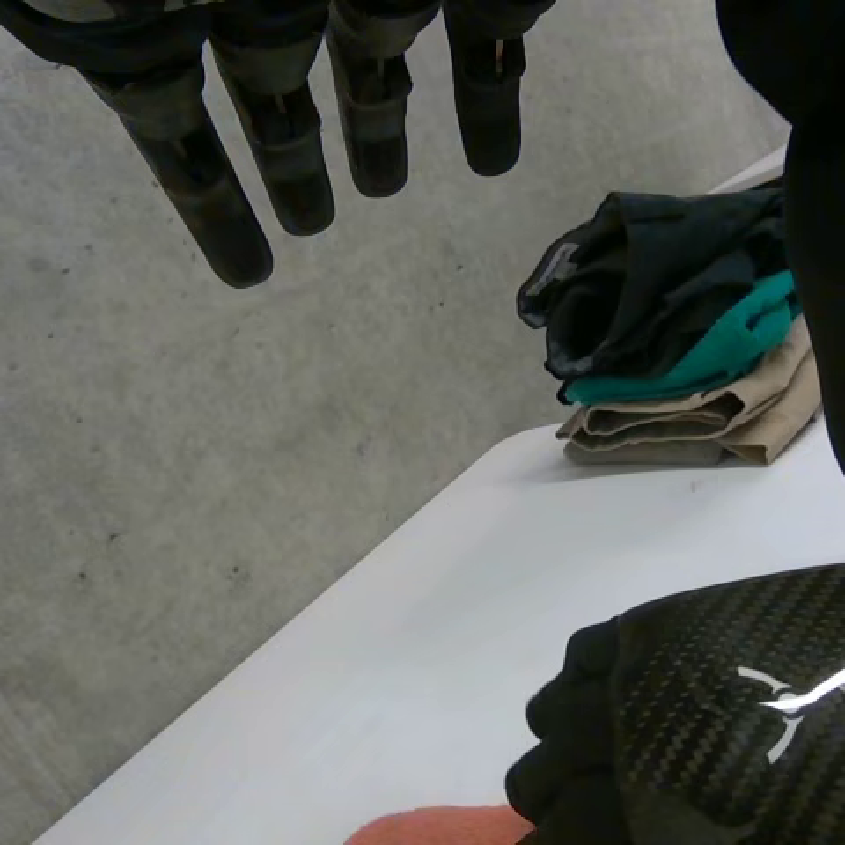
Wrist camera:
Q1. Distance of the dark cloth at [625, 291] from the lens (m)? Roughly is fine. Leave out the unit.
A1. 0.56

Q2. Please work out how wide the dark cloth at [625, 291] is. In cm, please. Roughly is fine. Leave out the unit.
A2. 20

